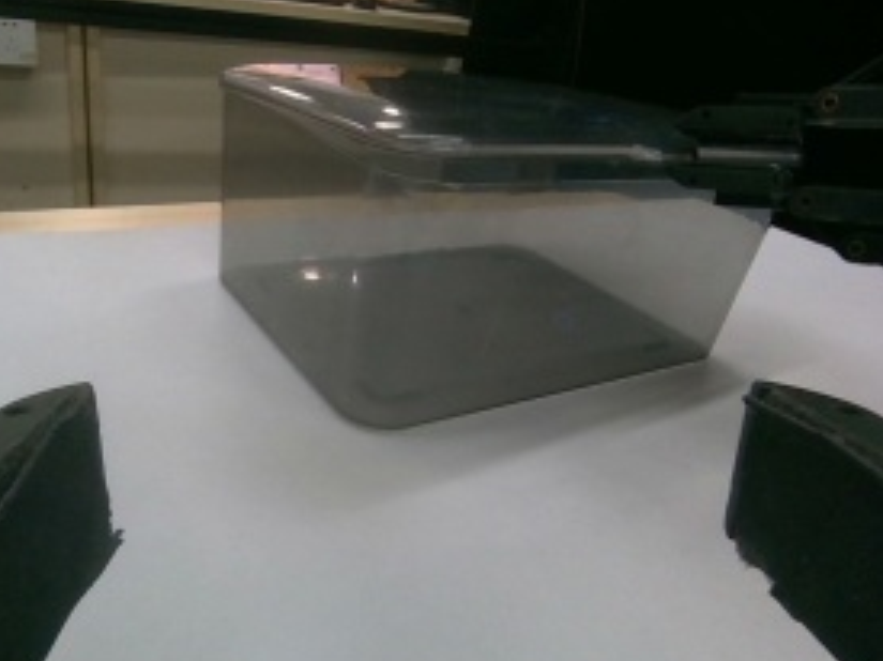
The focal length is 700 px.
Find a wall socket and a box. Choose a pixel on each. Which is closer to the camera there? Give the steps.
Wall socket: at (1, 40), depth ≈ 123.2 cm
Box: at (476, 264), depth ≈ 24.5 cm
Comparison: 24.5 < 123.2
Closer to the camera: box
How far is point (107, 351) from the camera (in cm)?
29.5
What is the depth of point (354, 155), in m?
0.231
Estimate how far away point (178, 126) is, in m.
1.519
